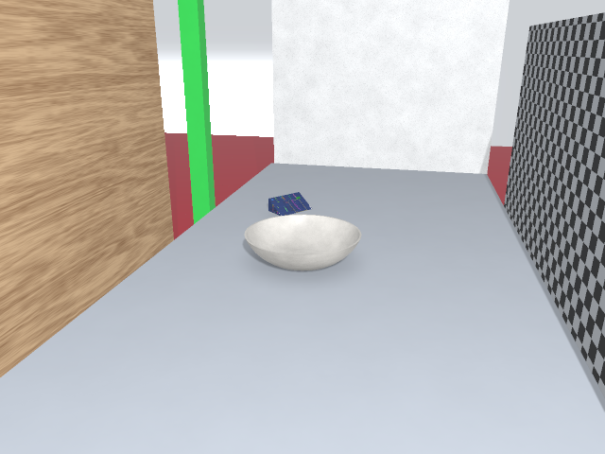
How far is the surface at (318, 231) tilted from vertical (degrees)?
around 43 deg
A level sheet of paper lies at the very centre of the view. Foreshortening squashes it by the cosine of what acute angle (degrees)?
around 70 deg
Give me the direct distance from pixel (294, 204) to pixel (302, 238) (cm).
around 20.7 centimetres
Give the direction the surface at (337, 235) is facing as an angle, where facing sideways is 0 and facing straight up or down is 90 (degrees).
around 42 deg
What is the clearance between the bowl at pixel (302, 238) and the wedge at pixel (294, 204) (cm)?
around 14.3 centimetres
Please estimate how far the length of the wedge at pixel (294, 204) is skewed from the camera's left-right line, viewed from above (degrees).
around 39 deg
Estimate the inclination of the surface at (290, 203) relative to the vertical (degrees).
around 60 deg
